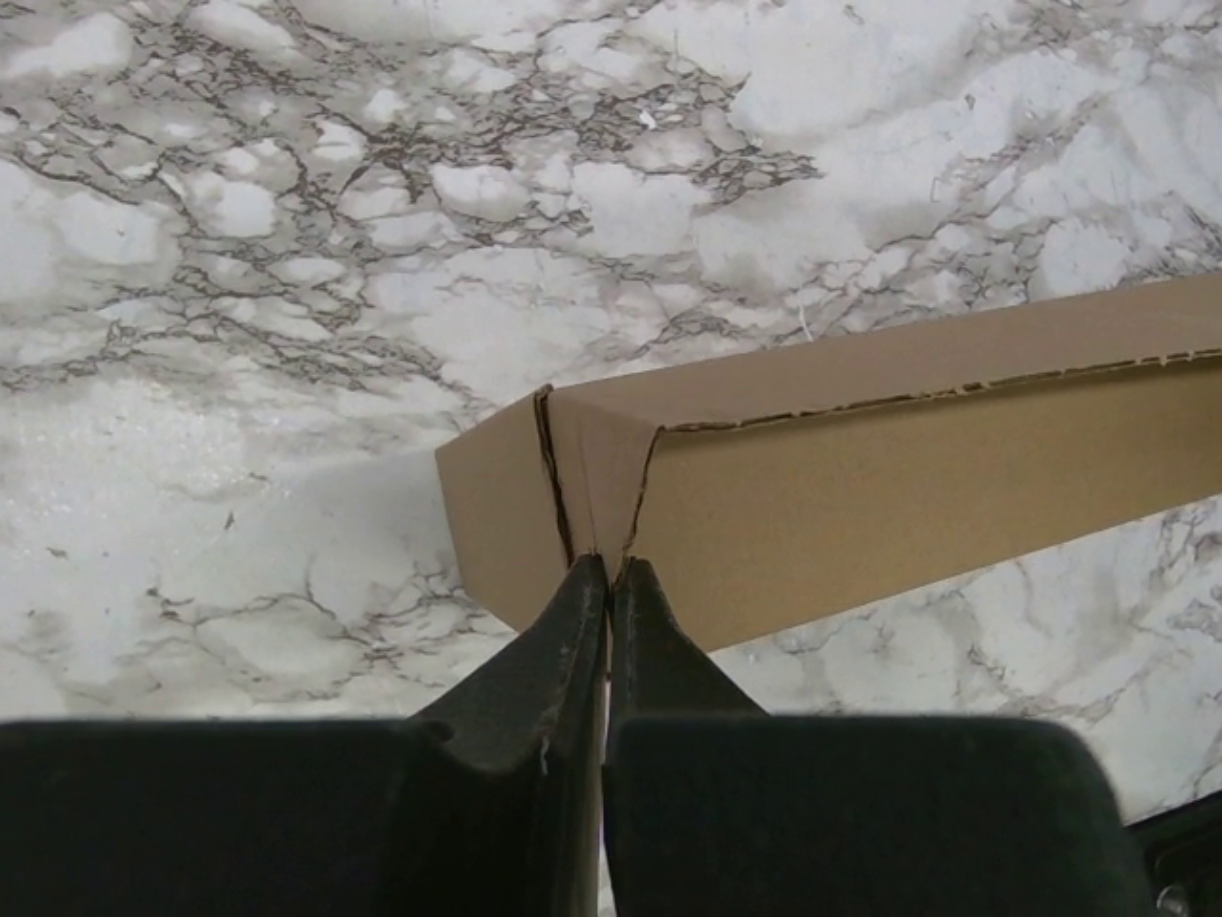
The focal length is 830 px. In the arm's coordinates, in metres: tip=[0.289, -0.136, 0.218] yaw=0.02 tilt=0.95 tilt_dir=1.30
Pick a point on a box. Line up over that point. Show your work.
Box: at (837, 469)
Where the gripper would land: (458, 526)
Offset right in the picture ≈ 0.070 m
Offset up in the picture ≈ 0.020 m
Picture right, in the arm's axes = (cos(yaw), sin(yaw)) = (cos(0.02), sin(0.02)) = (1.000, 0.020)
Picture up, in the arm's axes = (-sin(yaw), cos(yaw)) = (-0.020, 1.000)
Move = offset right * picture right + offset up * picture up = 0.070 * (1.000, 0.020) + 0.020 * (-0.020, 1.000) = (0.070, 0.021) m
New position = tip + move = (0.289, -0.136) + (0.070, 0.021) = (0.359, -0.115) m
Distance to move = sqrt(0.070^2 + 0.021^2) = 0.073 m
Already lined up (within 0.02 m)? 0.073 >= 0.02, so no
